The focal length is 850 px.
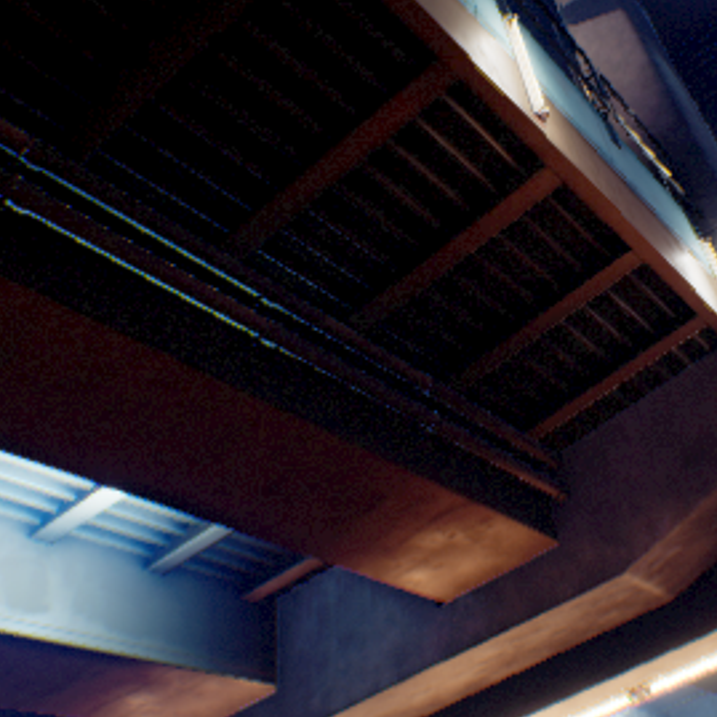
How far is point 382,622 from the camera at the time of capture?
1350cm

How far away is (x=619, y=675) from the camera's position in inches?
470

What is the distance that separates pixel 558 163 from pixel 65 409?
5.25 meters

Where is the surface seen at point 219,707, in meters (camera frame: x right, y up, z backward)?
(-1.94, -5.45, -15.11)

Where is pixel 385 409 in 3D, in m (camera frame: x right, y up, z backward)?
(0.42, -0.55, -10.23)

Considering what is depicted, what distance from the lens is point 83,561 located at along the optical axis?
13.3m

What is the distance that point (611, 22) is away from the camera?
16424 millimetres

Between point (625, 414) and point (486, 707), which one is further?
point (486, 707)

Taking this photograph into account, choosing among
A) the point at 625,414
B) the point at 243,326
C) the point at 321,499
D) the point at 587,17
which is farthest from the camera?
the point at 587,17

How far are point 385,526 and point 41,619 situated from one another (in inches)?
183

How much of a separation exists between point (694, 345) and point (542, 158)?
4.75 m

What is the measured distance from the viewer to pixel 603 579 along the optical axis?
10.9 meters

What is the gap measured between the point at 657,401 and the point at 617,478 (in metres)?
1.19

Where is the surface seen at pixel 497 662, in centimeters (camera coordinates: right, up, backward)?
(214, -433, -1271)

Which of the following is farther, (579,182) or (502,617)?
(502,617)

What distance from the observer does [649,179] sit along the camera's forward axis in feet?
37.5

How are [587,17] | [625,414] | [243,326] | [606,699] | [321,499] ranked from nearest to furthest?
1. [243,326]
2. [321,499]
3. [625,414]
4. [606,699]
5. [587,17]

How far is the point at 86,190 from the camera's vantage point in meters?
7.98

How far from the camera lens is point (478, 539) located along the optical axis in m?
11.6

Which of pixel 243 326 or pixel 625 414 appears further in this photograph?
pixel 625 414

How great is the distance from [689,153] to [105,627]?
11308 millimetres

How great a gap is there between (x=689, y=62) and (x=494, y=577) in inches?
821

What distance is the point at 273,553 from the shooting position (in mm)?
14706
